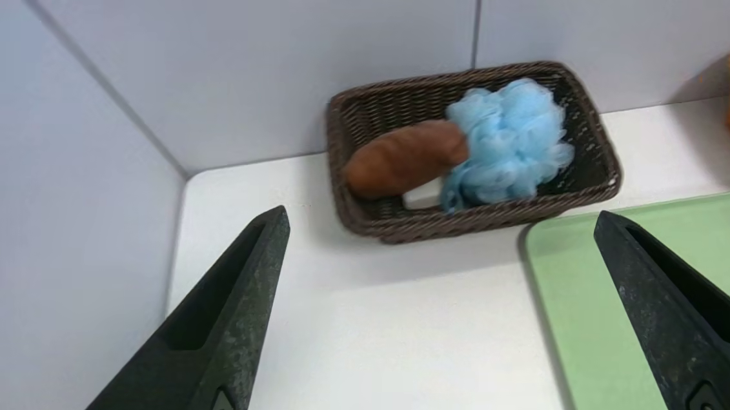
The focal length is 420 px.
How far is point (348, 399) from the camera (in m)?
0.427
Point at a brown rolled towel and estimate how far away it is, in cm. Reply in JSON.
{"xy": [403, 158], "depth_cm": 43.2}
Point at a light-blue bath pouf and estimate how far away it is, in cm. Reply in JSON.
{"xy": [509, 142], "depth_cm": 44.2}
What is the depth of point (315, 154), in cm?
59.4
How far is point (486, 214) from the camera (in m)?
0.418
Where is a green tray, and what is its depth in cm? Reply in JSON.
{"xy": [723, 249], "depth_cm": 48.0}
